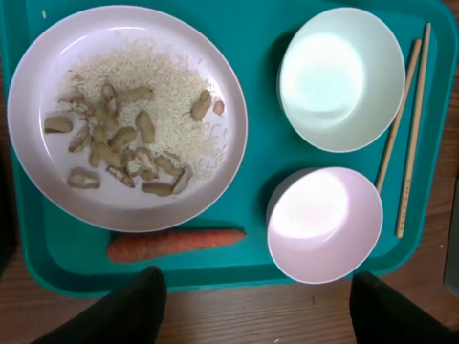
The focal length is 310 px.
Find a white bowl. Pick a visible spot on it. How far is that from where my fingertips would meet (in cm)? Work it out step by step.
Where the fingertips would meet: at (255, 282), depth ≈ 9.5 cm
White bowl: at (341, 71), depth ≈ 30.7 cm
Forward = object depth - fingertip depth = 30.7 - 9.5 = 21.2 cm
Right of the fingertips ≈ 8.3 cm
Down from the fingertips ≈ -13.4 cm
Straight-line distance = √(forward² + right² + down²) = √(21.2² + 8.3² + (-13.4)²) = 26.4 cm
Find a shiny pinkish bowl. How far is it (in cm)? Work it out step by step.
Position in the image: (325, 210)
Edges: (323, 168), (327, 282)
Apparent size = √((327 - 323)² + (282 - 168)²) = 114 px
Physical size ≈ 11.5 cm
Depth = focal length · physical size / apparent size = 310 · 11.5 / 114 = 31.3 cm
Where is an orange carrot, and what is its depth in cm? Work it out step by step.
Position in the image: (131, 247)
Edges: (107, 250), (244, 236)
Apparent size = √((244 - 107)² + (250 - 236)²) = 138 px
Physical size ≈ 12.7 cm
Depth = focal length · physical size / apparent size = 310 · 12.7 / 138 = 28.5 cm
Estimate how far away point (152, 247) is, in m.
0.280
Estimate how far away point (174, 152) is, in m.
0.280
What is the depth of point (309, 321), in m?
0.383
